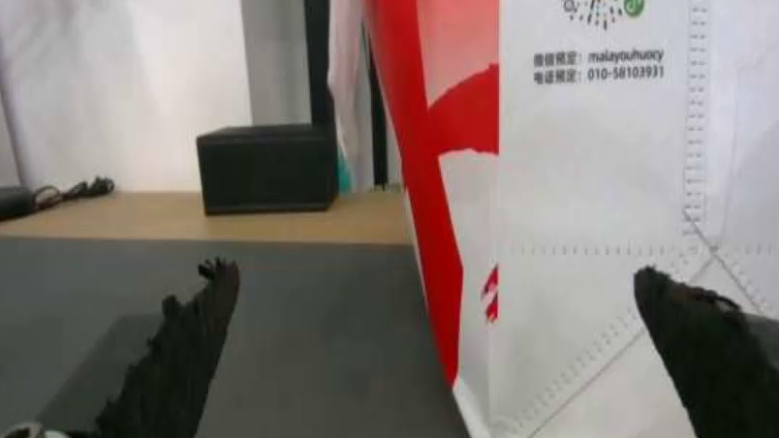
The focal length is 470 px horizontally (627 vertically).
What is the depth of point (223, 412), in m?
0.324
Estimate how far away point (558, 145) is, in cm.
21.9
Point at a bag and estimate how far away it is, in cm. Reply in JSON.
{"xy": [618, 102], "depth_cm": 21.3}
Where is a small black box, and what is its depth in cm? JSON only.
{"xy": [260, 168], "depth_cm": 72.7}
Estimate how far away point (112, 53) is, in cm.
88.9
